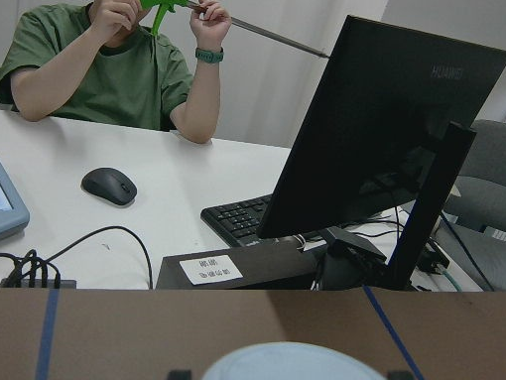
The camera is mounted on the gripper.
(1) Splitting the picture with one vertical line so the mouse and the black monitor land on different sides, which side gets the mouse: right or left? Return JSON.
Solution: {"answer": "left"}
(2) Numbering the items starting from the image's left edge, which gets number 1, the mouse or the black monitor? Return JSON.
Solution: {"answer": "the mouse"}
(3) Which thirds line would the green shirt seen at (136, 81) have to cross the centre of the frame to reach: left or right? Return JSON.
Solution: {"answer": "right"}
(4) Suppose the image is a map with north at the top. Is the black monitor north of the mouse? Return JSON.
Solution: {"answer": "yes"}
